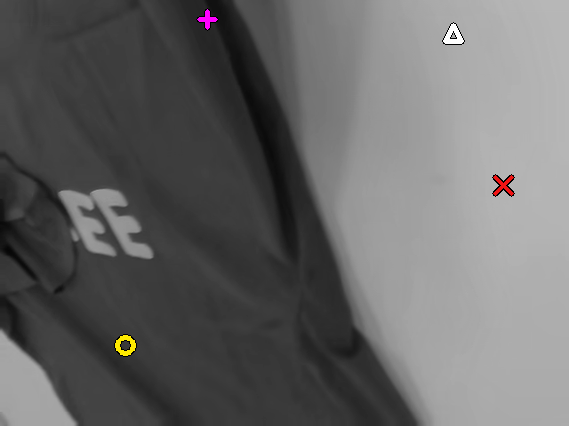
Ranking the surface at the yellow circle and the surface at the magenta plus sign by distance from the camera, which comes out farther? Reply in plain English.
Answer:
Given the surface at the yellow circle and the surface at the magenta plus sign, the farther one from the lens is the surface at the yellow circle.
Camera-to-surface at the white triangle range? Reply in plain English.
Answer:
In camera coordinates, the surface at the white triangle has a depth of 186 millimetres.
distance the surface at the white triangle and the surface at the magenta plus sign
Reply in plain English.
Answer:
The distance separating the surface at the white triangle and the surface at the magenta plus sign is roughly 102 millimetres.
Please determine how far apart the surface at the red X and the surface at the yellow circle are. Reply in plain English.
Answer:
As the crow flies, the surface at the red X to the surface at the yellow circle is 361 millimetres.
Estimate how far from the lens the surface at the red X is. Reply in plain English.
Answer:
The surface at the red X has a depth from the camera of 206 millimetres.
